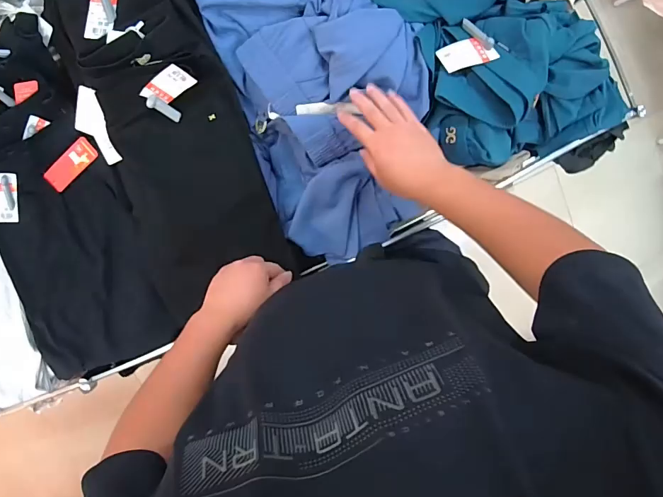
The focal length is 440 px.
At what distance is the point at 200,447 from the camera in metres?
0.268

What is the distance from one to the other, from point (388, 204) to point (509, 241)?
0.779ft

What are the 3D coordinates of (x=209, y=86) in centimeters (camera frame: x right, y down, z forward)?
(-18.2, -24.0, 60.1)

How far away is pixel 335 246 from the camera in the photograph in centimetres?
66.6

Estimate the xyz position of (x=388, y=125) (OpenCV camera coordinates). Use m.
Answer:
(0.072, -0.154, 0.530)

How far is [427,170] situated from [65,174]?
23.06 inches

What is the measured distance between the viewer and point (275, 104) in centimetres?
60.9

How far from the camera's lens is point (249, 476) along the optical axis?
0.231 m

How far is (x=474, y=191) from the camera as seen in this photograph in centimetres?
46.8

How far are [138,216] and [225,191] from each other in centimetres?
15.6

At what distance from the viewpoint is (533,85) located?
21.94 inches

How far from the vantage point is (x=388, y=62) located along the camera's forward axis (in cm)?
56.7

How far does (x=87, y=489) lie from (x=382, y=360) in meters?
0.335

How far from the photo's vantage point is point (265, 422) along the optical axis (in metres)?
0.268

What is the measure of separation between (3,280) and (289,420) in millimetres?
692

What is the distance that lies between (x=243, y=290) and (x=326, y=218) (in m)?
0.186

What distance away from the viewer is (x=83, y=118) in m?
0.595

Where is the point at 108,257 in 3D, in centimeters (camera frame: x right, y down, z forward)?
(-37.1, 2.0, 65.8)
